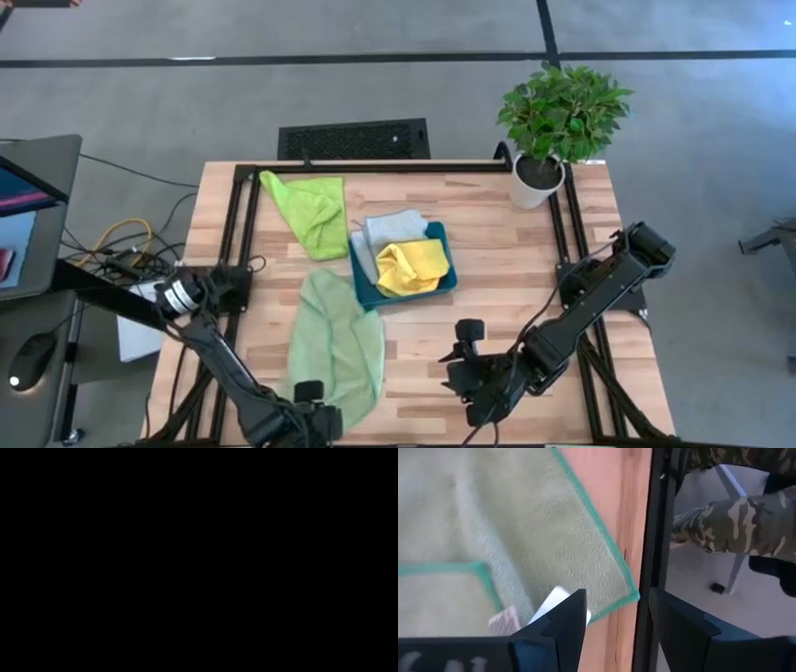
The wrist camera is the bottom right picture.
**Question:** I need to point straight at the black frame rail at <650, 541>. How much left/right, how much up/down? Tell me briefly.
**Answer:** Move 0.031 m right and 0.015 m up.

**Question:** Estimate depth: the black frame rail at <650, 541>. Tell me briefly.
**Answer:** 0.164 m from the camera.

